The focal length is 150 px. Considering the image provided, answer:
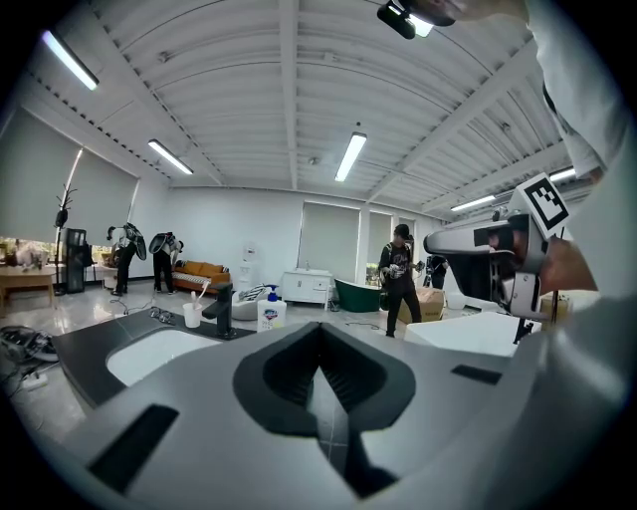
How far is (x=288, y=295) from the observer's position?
9.487 feet

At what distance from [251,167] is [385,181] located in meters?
2.816

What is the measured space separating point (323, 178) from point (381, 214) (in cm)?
189.2

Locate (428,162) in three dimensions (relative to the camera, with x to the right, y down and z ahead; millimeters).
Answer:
(1901, -1525, 2012)

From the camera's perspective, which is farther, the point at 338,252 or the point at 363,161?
the point at 338,252

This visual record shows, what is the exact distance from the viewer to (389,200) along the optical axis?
3.609m

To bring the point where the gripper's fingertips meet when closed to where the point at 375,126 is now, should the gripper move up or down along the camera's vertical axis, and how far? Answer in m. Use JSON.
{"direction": "up", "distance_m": 1.715}

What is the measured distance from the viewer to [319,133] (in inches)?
73.04

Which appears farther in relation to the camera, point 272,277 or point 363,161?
point 272,277

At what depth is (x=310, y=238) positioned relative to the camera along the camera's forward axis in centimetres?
364.9

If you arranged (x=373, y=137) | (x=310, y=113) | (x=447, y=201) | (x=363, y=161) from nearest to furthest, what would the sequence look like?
1. (x=310, y=113)
2. (x=373, y=137)
3. (x=363, y=161)
4. (x=447, y=201)

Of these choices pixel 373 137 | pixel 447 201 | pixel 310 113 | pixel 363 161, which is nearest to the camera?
pixel 310 113

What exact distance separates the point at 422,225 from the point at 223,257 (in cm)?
554.1

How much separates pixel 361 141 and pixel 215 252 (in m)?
3.697

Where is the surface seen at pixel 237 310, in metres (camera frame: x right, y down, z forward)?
(-1.195, 0.877, 1.985)

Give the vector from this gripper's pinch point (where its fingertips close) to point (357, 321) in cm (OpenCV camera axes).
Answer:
(69.2, 117.9, 233.9)

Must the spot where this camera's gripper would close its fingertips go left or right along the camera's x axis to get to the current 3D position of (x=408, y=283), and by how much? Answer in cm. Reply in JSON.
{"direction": "right", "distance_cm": 116.7}

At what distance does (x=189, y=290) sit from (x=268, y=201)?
274.3cm

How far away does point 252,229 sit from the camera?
3.390 metres

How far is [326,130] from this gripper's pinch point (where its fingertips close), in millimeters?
2430

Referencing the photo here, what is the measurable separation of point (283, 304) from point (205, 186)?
4.404 m

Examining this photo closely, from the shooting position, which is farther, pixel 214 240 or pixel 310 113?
pixel 214 240

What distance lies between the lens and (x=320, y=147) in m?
2.160

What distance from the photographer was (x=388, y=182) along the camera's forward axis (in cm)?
264.8

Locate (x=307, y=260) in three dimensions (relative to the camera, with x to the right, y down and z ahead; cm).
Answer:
(-25.7, 21.6, 349.8)

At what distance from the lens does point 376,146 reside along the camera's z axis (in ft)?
6.431

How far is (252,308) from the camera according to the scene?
6.841 feet
